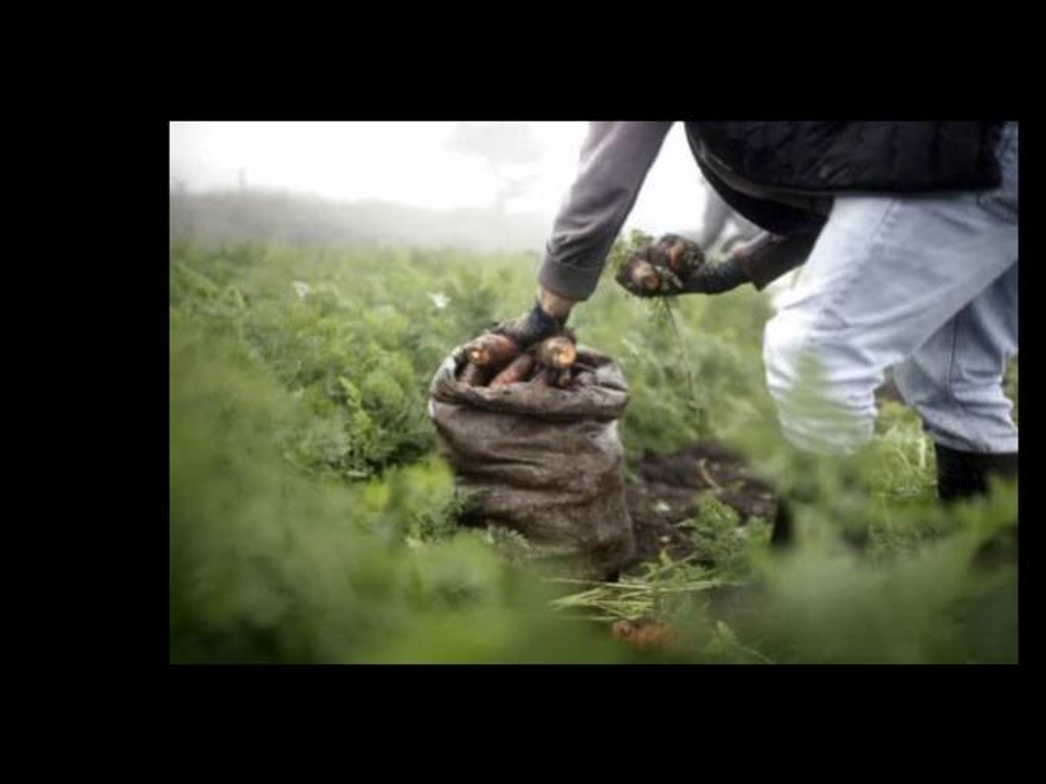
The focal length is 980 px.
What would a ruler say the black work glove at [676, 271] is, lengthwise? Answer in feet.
~0.8 ft
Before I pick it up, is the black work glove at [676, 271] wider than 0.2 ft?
yes
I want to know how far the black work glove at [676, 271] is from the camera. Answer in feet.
~6.0 ft
